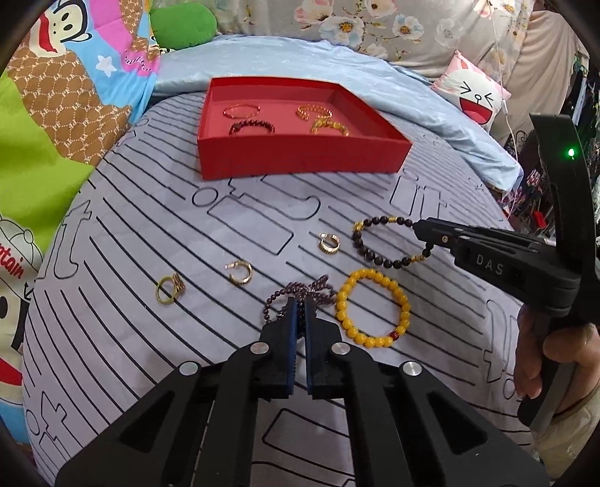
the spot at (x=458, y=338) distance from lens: 0.158 metres
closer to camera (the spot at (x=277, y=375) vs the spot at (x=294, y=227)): the spot at (x=277, y=375)
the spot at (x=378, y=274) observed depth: 0.181 metres
